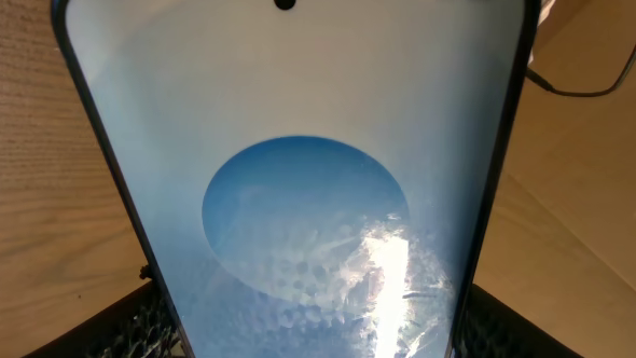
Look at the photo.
Tell me whether the point at x=489, y=320 is closer to the camera than the point at x=578, y=124. Yes
Which is closest to the camera between the point at x=14, y=212 and the point at x=499, y=346? The point at x=499, y=346
Give me the depth of the point at x=441, y=229. Roughly is fine. Roughly 0.07 metres
camera to the point at x=96, y=94 distance pls
Roughly is fine. Roughly 0.06 metres
Estimate the camera's range to the point at x=487, y=134. Roughly is fine. Roughly 0.06 metres
